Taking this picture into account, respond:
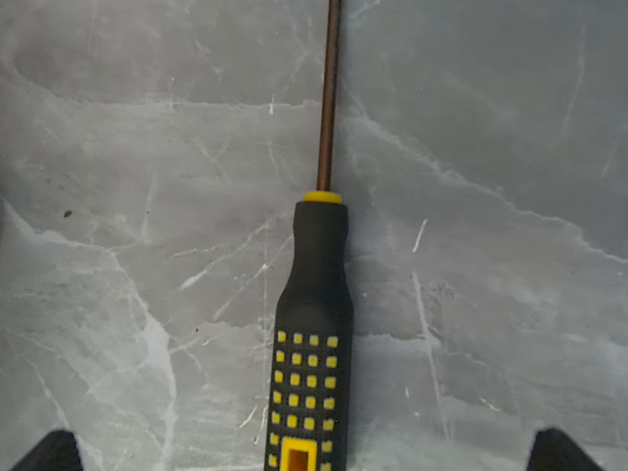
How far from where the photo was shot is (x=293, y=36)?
0.629ft

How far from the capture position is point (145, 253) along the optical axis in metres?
0.202

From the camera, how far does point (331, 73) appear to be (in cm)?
18.4

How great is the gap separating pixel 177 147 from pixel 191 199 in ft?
0.066

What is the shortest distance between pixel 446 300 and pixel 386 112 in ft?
0.215

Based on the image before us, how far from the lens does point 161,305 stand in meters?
0.200

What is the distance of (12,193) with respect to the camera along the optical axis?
0.214 metres

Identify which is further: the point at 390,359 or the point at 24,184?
the point at 24,184

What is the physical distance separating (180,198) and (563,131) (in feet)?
0.464

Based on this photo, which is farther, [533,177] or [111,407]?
[111,407]

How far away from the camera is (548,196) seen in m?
0.174

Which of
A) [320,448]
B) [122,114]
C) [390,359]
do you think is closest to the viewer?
[320,448]

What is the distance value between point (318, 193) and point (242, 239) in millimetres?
38

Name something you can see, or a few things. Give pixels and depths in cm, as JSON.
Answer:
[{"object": "slim black-and-yellow screwdriver", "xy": [312, 354], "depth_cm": 16.4}]

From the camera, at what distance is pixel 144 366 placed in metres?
0.201

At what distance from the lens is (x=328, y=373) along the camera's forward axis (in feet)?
0.535

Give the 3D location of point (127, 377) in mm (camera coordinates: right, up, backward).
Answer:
(-70, -49, -203)

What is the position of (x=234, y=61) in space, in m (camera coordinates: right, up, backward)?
(-0.032, 0.065, -0.196)
